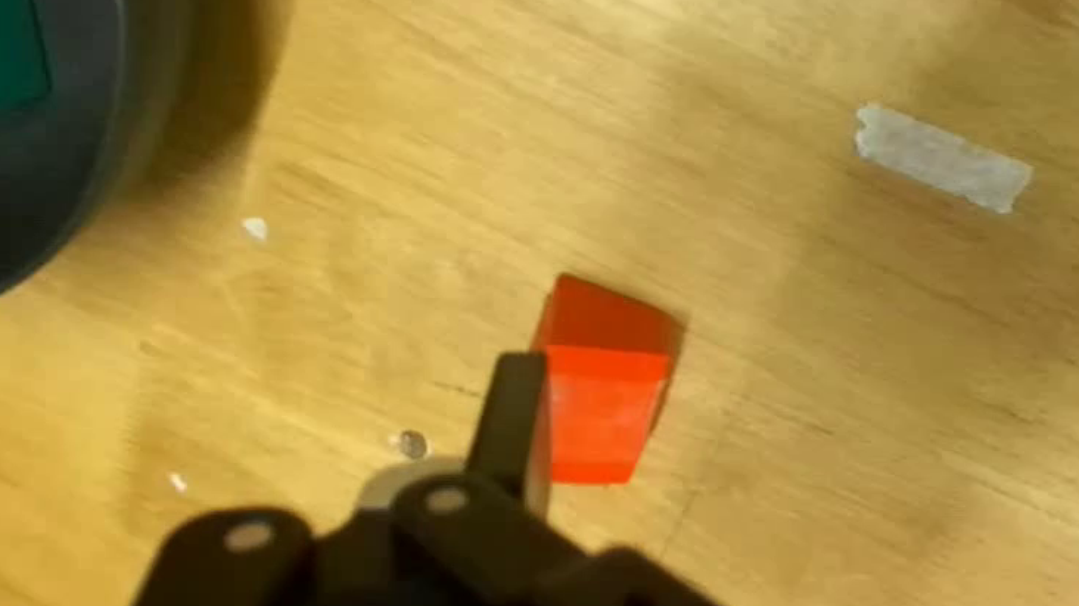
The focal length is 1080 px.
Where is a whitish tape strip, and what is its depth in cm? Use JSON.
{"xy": [905, 145], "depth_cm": 24.6}
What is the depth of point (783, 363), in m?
0.28
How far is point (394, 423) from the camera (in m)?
0.31
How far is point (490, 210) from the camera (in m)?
0.28
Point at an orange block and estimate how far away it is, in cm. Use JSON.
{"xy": [605, 333], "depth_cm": 25.7}
